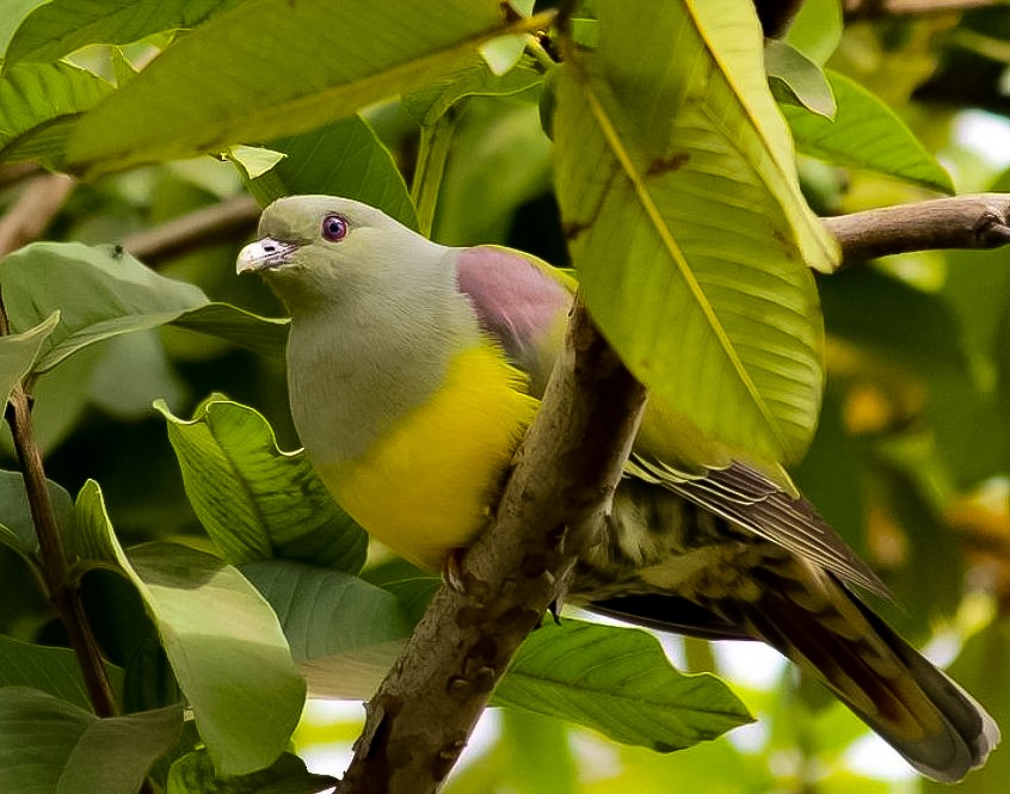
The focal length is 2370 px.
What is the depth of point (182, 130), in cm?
52.1
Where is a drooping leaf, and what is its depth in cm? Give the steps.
Position in the image: (209, 639)
Edge pixels: (90, 481), (285, 746)
Apparent span = sqrt((285 - 90)**2 + (746 - 481)**2) = 329 px
True span ~ 9.1 cm
Distance = focal length * true span / apparent span = 2370 * 9.1 / 329 = 65.6 cm
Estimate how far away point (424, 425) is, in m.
0.765
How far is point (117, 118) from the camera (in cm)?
51.6
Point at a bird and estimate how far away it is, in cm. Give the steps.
Position in the image: (463, 416)
Edge pixels: (242, 248), (995, 744)
Apparent span = sqrt((995 - 242)**2 + (744 - 248)**2) = 902 px
True span ~ 31.2 cm
Distance = focal length * true span / apparent span = 2370 * 31.2 / 902 = 82.0 cm
